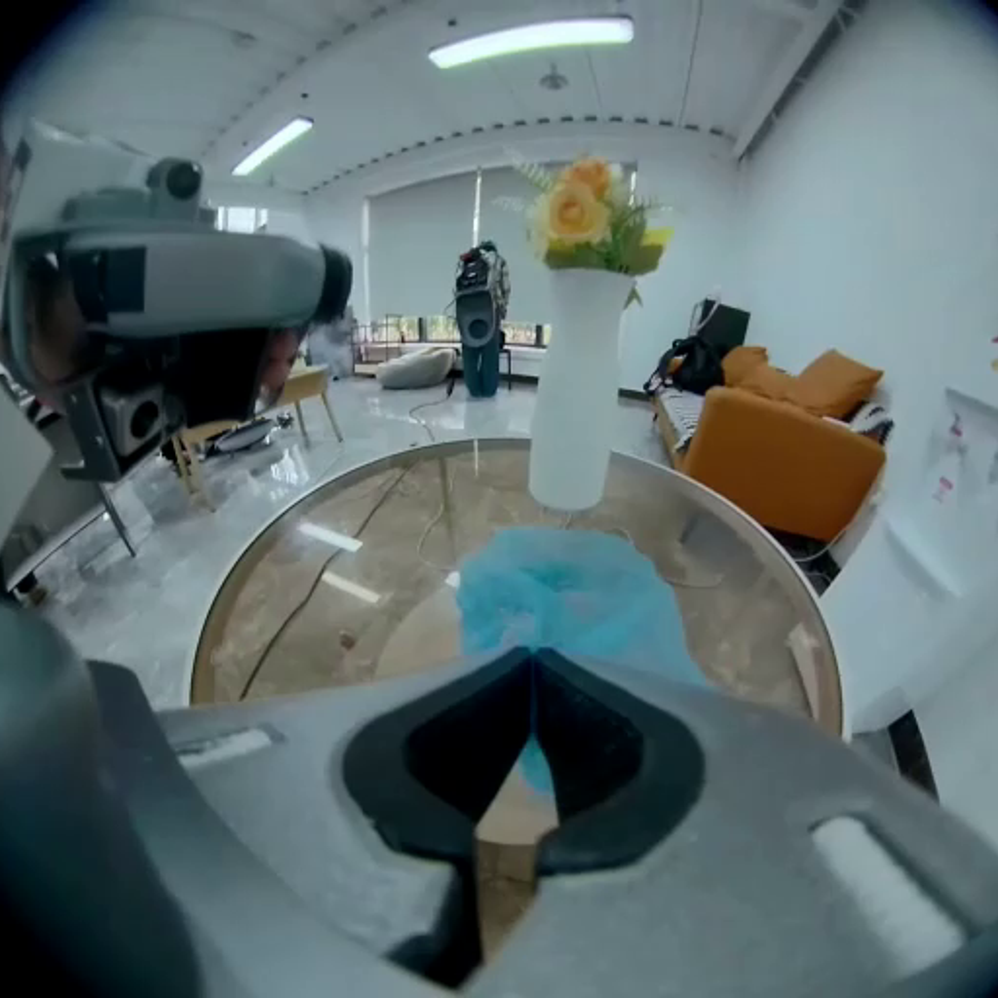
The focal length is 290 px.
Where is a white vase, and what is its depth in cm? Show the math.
Location: (579, 375)
Endpoints: (537, 384), (617, 394)
Span in the image = √((617 - 537)² + (394 - 384)²) = 81 px
Physical span ≈ 8.2 cm
Depth = focal length × physical span / span in the image = 290 × 8.2 / 81 = 29.4 cm
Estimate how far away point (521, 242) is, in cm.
277.9
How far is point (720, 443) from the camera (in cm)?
83.8
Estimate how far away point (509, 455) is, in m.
0.502
